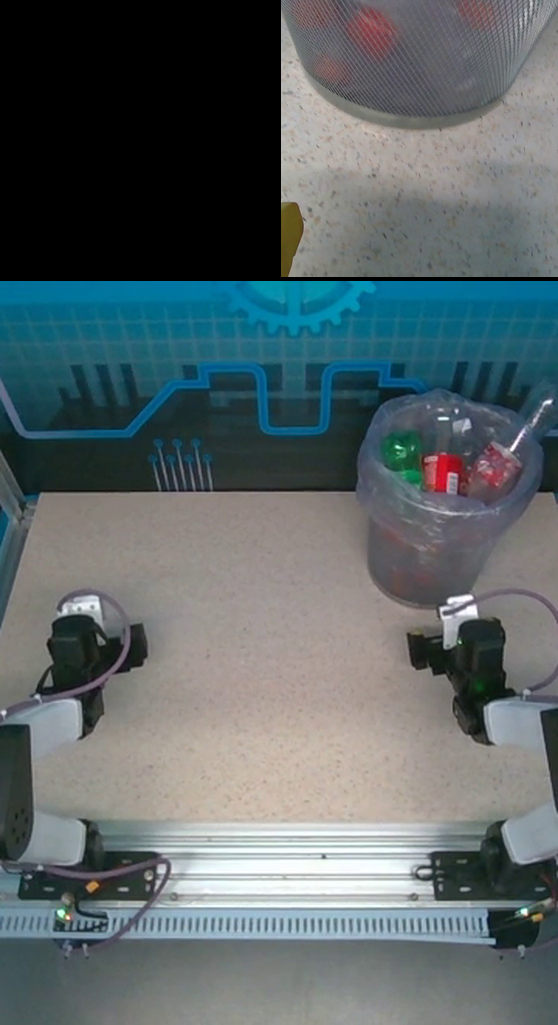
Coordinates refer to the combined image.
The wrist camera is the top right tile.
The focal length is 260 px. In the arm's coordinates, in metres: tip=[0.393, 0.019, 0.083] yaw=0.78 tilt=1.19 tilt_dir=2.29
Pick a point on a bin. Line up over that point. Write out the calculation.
Bin: pixel (414, 55)
Going straight down, the gripper lands at: (412, 264)
Offset right in the image ≈ -0.010 m
Offset up in the image ≈ 0.085 m
Image right, in the arm's axes = (cos(yaw), sin(yaw)) = (cos(0.78), sin(0.78)) = (0.711, 0.703)
Image up, in the arm's axes = (-sin(yaw), cos(yaw)) = (-0.703, 0.711)
Move = offset right × image right + offset up × image up = -0.010 × (0.711, 0.703) + 0.085 × (-0.703, 0.711) = (-0.067, 0.053) m
Goal = tip + move = (0.393, 0.019) + (-0.067, 0.053) = (0.326, 0.072) m
Distance to move = √((-0.067)² + 0.053²) = 0.085 m
Lined up before the move (within 0.02 m)? 0.085 ≥ 0.02, so no
